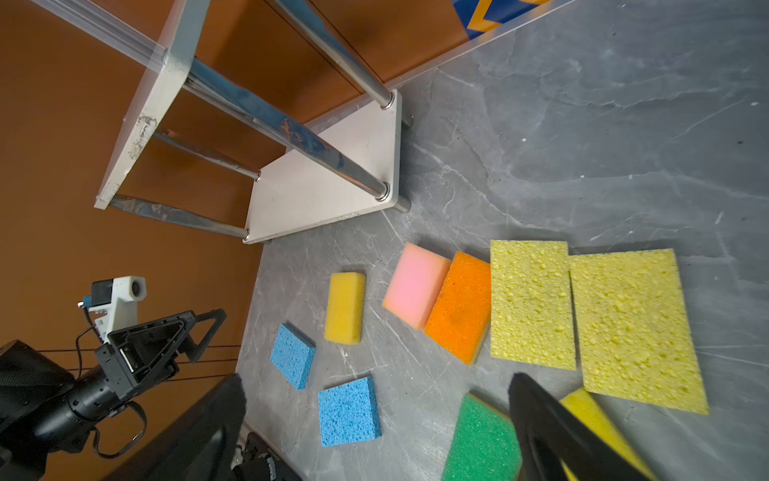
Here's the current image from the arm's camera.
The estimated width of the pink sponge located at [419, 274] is 2.8 inches.
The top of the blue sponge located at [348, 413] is 0.6 inches above the counter.
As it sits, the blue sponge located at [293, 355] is 0.7 inches tall.
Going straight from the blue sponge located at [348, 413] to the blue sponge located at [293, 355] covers 6.9 inches.
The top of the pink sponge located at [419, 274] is 1.3 inches above the counter.
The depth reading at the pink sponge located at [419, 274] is 14.9 inches.
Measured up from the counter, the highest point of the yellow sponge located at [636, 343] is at 0.7 inches.
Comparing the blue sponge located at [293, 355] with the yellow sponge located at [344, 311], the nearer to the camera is the yellow sponge.
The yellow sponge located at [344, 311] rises 1.1 inches from the counter.
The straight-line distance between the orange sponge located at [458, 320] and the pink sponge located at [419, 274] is 3.0 inches.
